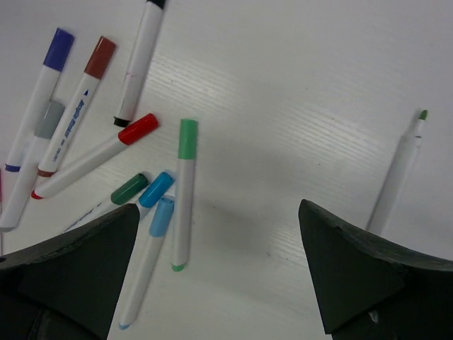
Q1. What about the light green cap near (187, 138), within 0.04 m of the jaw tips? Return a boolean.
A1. false

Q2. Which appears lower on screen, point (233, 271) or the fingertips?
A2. point (233, 271)

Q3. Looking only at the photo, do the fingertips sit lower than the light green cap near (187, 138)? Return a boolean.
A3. true

